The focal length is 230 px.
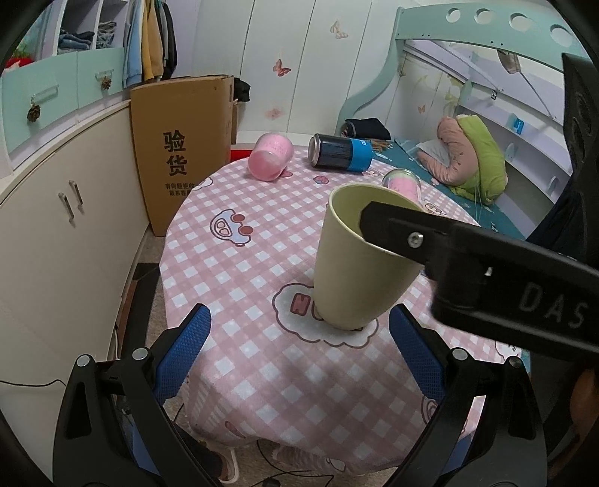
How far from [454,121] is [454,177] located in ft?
1.525

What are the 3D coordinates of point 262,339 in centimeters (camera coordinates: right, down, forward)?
(-3.0, 7.8, 17.0)

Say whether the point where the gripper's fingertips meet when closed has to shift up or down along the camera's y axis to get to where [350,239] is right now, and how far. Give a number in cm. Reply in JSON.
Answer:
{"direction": "up", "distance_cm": 3.6}

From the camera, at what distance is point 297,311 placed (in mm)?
195

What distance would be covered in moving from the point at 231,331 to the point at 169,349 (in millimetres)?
102

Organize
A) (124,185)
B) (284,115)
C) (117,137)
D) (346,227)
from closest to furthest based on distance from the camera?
(346,227)
(117,137)
(124,185)
(284,115)

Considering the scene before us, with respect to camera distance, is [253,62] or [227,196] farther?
[253,62]

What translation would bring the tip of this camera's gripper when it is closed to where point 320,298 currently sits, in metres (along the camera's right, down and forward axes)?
(0.016, 0.009, 0.041)

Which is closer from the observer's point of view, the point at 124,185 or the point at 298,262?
the point at 298,262

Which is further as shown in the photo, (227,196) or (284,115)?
(284,115)

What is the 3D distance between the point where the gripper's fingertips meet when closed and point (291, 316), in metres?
0.067

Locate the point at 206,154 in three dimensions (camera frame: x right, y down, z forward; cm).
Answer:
(-41.2, -38.5, 90.8)

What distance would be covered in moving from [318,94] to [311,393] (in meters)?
1.740

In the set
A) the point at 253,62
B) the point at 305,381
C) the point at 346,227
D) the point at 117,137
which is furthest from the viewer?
the point at 253,62

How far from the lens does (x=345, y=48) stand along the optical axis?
1176mm

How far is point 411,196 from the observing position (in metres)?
0.255

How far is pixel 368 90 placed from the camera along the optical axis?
4.637 ft

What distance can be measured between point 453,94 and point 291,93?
4.961 ft

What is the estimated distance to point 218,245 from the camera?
237 mm

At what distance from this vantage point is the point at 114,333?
0.652 metres

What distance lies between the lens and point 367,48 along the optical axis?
3.875 ft

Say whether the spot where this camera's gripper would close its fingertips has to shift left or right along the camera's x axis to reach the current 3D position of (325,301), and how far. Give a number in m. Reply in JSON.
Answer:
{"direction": "right", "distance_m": 0.019}

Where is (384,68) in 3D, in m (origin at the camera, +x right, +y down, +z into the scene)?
(0.637, -1.302, 1.284)

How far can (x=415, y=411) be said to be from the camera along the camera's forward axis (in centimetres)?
13.2

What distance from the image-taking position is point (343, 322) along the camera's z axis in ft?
0.562

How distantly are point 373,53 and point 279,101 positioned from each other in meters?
0.819

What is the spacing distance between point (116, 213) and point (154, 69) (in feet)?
2.387
